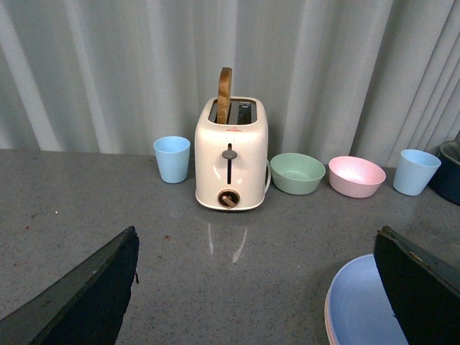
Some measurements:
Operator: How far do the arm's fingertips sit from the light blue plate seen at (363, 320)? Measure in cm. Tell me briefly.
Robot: About 35 cm straight-line.
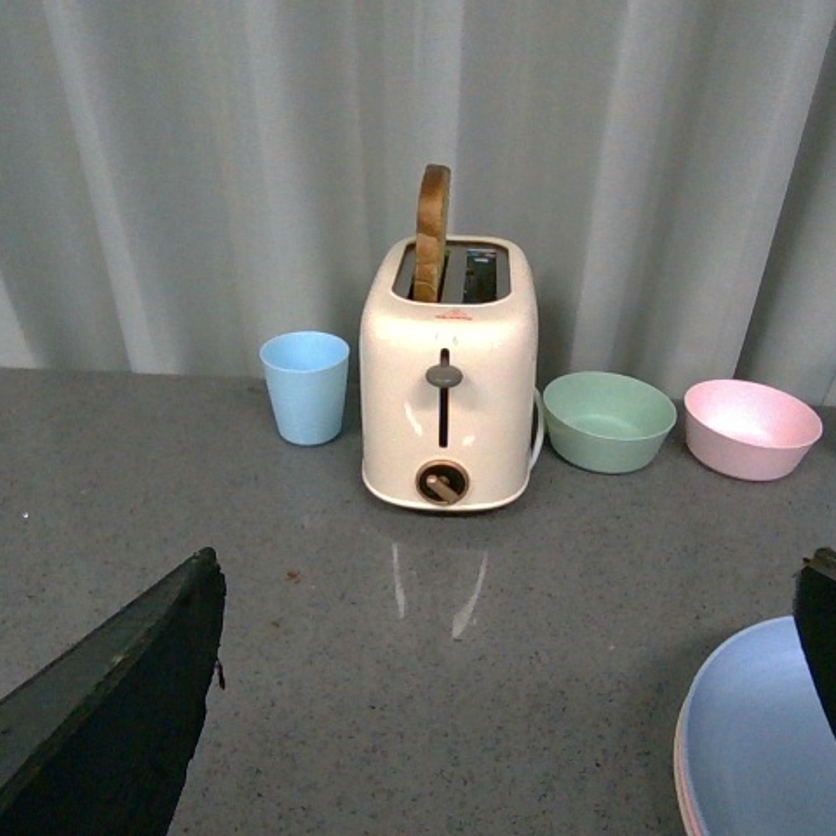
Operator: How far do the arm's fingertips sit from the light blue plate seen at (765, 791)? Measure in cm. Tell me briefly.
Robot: About 35 cm straight-line.
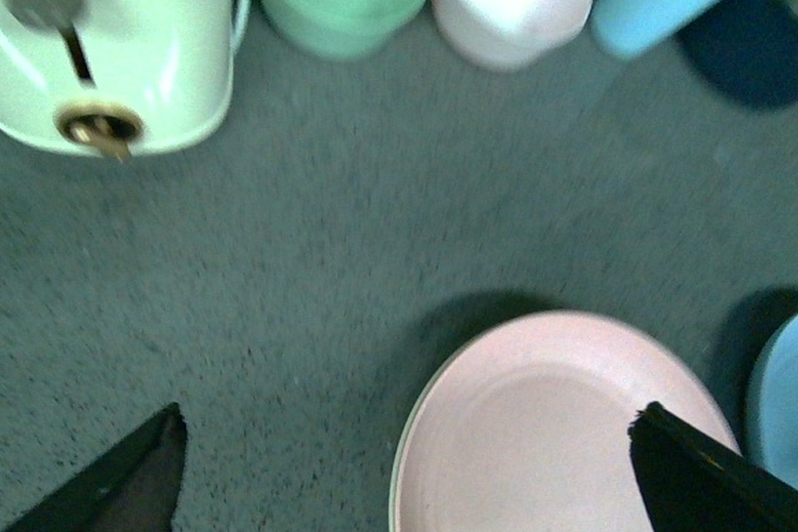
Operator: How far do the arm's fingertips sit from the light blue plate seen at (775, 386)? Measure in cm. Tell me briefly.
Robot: About 41 cm straight-line.
